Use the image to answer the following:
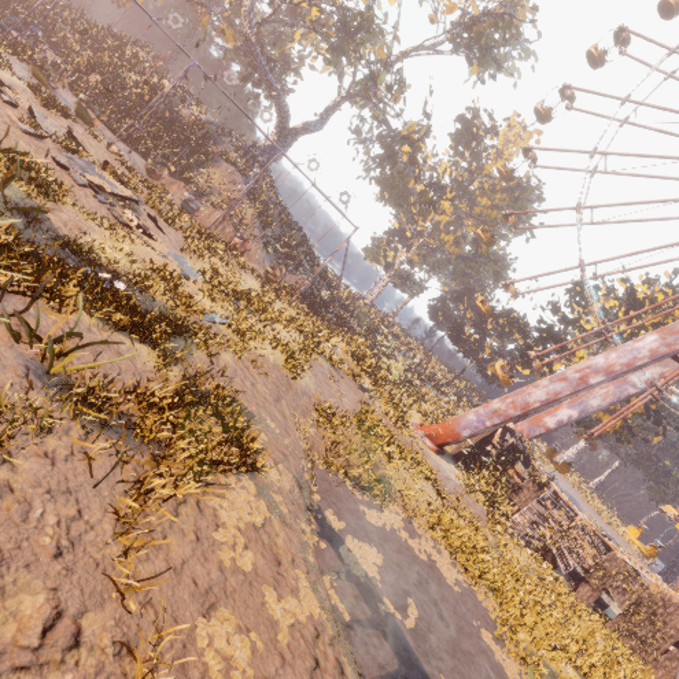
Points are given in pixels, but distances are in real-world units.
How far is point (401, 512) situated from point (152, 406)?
940cm

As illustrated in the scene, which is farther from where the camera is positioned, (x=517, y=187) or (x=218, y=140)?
(x=517, y=187)

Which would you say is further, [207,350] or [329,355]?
[329,355]

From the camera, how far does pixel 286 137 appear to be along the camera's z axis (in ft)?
129

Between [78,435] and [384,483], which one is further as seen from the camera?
[384,483]

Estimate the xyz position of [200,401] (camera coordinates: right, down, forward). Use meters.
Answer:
(-2.72, 1.23, 8.84)

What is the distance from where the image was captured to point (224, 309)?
14.6 meters

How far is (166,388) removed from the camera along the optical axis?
7.43 meters

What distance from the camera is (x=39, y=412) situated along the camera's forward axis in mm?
5625

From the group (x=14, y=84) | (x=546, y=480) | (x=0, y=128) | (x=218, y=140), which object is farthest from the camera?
(x=218, y=140)

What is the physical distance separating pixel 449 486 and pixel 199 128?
95.5 ft

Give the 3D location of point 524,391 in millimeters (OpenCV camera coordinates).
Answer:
(10030, 2837, 23097)

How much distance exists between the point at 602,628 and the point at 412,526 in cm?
1233

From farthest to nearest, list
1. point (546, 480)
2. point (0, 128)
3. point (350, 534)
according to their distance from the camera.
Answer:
1. point (546, 480)
2. point (0, 128)
3. point (350, 534)

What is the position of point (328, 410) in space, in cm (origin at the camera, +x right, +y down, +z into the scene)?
(-33, 235, 1438)

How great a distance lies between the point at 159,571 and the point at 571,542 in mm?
21536

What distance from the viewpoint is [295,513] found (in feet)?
27.2

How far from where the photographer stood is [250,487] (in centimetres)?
765

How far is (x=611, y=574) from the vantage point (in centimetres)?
2049

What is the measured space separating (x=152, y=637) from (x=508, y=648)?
1136cm

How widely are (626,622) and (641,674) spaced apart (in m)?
3.09

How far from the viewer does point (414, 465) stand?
55.8 ft

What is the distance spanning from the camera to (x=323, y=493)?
10857mm
